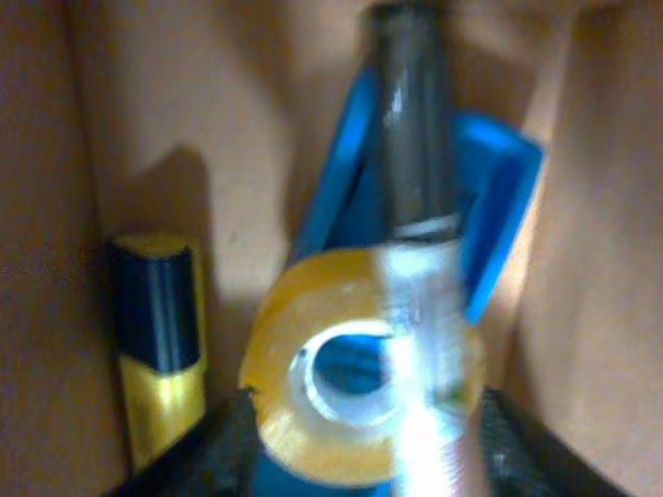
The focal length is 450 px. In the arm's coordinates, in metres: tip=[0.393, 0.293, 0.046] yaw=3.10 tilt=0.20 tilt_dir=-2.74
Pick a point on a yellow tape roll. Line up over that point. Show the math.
Yellow tape roll: at (322, 304)
Going straight down, the gripper lands at: (357, 360)
Gap right in the image ≈ -0.009 m
Gap up in the image ≈ 0.022 m
Image right, in the arm's axes = (cos(yaw), sin(yaw)) = (cos(3.10), sin(3.10)) = (-0.999, 0.042)
Image up, in the arm's axes = (-sin(yaw), cos(yaw)) = (-0.042, -0.999)
Move = gap right * image right + gap up * image up = -0.009 * (-0.999, 0.042) + 0.022 * (-0.042, -0.999) = (0.008, -0.022) m
New position = tip + move = (0.393, 0.293) + (0.008, -0.022) = (0.401, 0.271) m
Distance to move = sqrt(0.008^2 + (-0.022)^2) = 0.023 m
Lined up before the move (within 0.02 m)? 0.023 >= 0.02, so no
